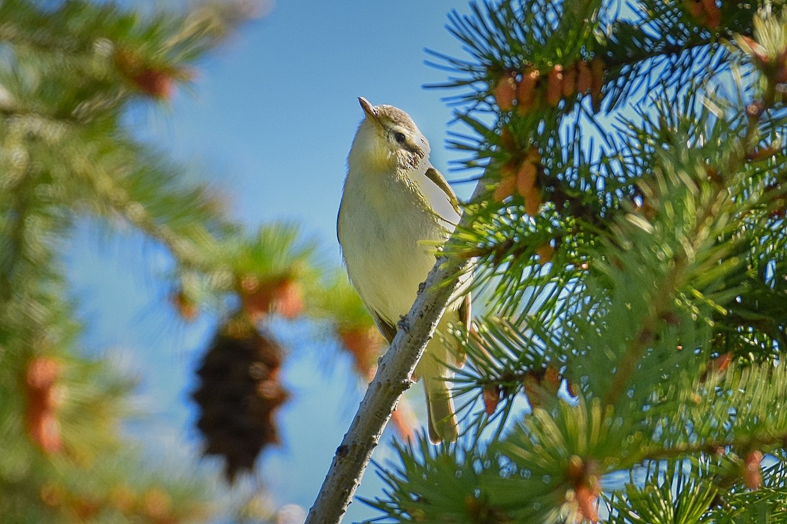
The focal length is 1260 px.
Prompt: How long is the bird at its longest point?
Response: 13.3 cm

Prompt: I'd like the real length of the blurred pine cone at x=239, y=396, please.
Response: 5.4 cm

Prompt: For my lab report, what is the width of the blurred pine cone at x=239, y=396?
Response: 3.2 cm

